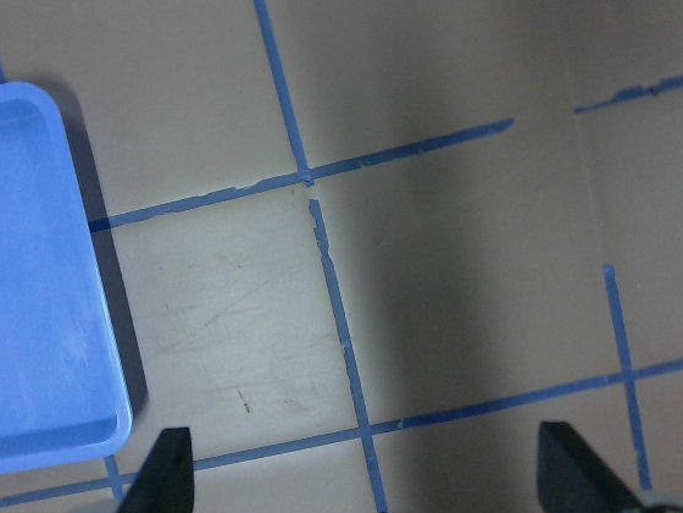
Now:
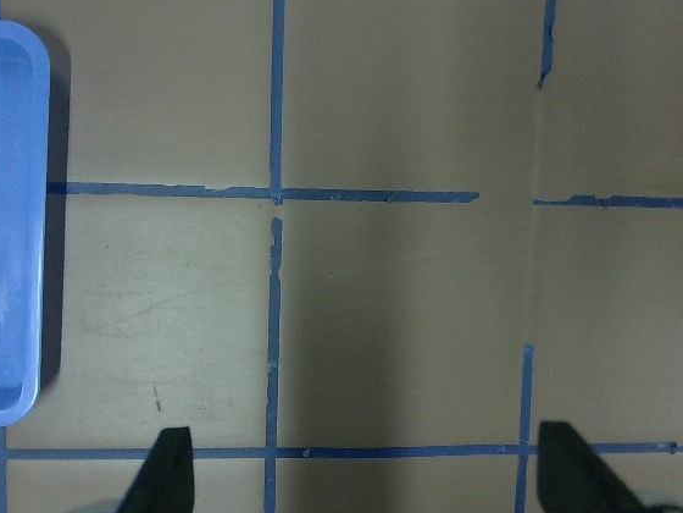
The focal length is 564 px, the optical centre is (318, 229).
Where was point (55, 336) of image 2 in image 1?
[136, 363]
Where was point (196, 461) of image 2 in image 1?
[295, 452]
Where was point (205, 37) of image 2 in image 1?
[196, 41]
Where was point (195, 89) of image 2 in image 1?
[201, 95]
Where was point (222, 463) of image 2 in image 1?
[320, 450]
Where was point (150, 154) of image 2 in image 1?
[176, 170]
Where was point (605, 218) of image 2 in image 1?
[661, 108]
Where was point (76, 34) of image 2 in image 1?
[78, 75]
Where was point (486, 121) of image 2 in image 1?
[502, 42]
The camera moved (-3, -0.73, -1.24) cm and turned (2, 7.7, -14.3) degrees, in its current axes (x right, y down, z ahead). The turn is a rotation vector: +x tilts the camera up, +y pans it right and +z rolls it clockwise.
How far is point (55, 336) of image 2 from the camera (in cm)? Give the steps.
In image 1: (136, 363)
Lens distortion: small
With the camera's turn undone = (136, 363) rotated by (-2, -7.7, 14.3) degrees = (14, 330)
Disparity in x = 14 - 55 = -41 px
Pixels from centre = 14 - 318 = -304 px
Depth = (focal length × move right - pixels from centre × move ahead) / disparity = (564 × (-3) - (-304) × (-1.24)) / (-41) = (-1692 - 376.96) / (-41) = -2068.96 / (-41) = 50.5 cm
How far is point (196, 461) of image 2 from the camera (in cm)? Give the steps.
In image 1: (295, 452)
Lens distortion: small
With the camera's turn undone = (295, 452) rotated by (-2, -7.7, 14.3) degrees = (159, 457)
Disparity in x = 159 - 196 = -37 px
Pixels from centre = 159 - 318 = -159 px
Depth = (focal length × move right - pixels from centre × move ahead) / disparity = (564 × (-3) - (-159) × (-1.24)) / (-37) = (-1692 - 197.16) / (-37) = -1889.16 / (-37) = 51.1 cm
